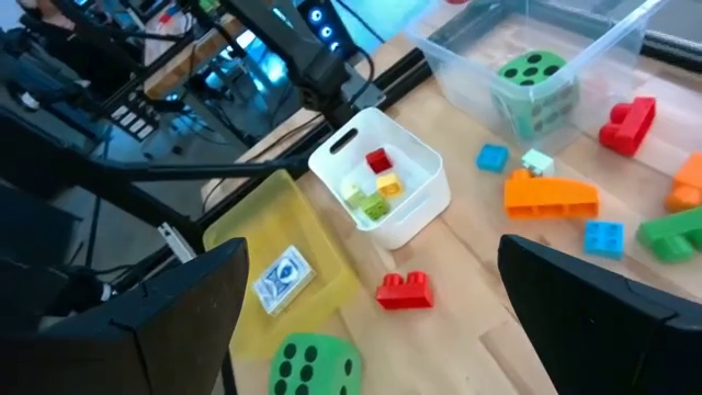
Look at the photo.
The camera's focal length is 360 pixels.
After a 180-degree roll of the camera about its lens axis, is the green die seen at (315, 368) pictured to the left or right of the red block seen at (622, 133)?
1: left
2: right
2: right
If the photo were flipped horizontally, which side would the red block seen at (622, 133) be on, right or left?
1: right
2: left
2: left
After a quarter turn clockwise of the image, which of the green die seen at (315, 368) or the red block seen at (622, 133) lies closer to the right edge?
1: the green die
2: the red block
2: the red block
